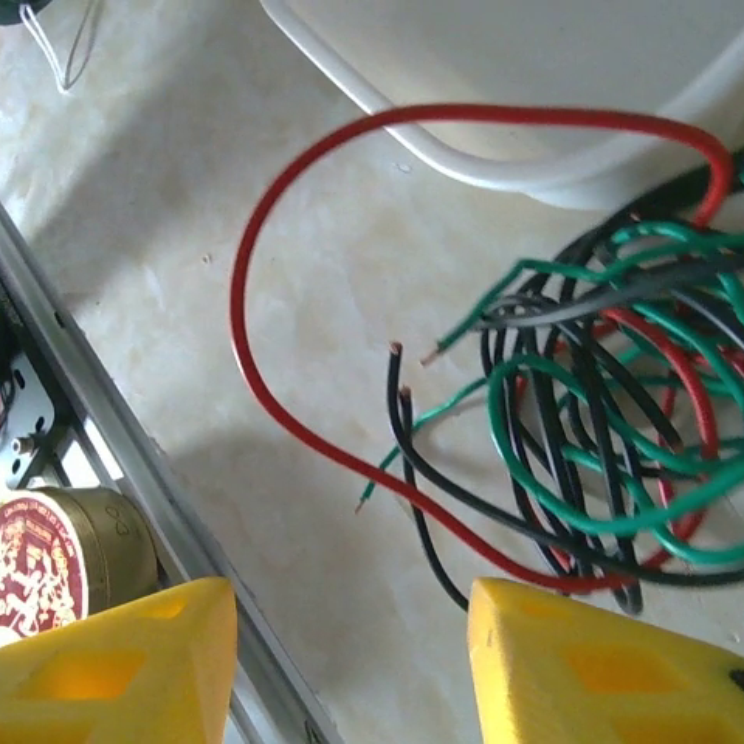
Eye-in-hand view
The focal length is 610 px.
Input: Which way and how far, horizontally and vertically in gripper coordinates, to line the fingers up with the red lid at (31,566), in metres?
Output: left by 0.148 m and down by 0.129 m
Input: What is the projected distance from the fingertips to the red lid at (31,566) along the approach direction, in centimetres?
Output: 14.7 cm
